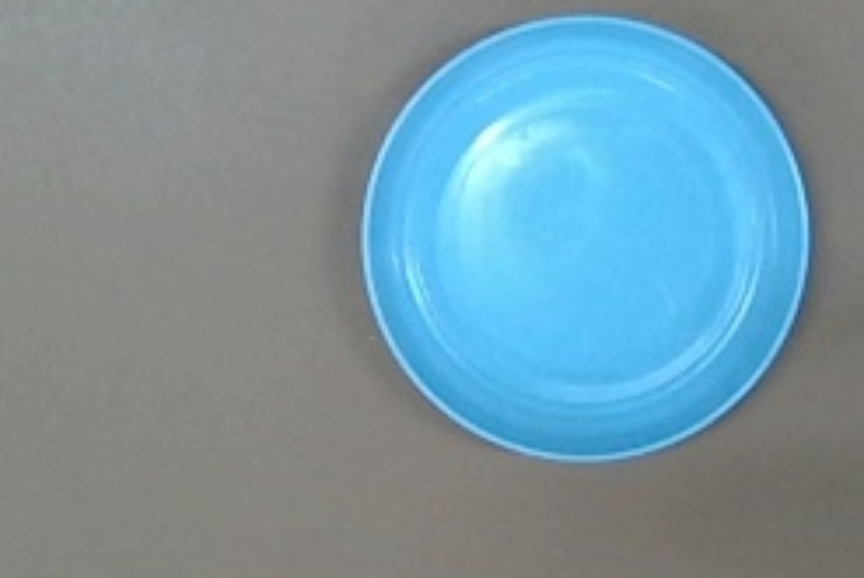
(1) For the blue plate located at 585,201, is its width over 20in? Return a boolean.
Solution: false
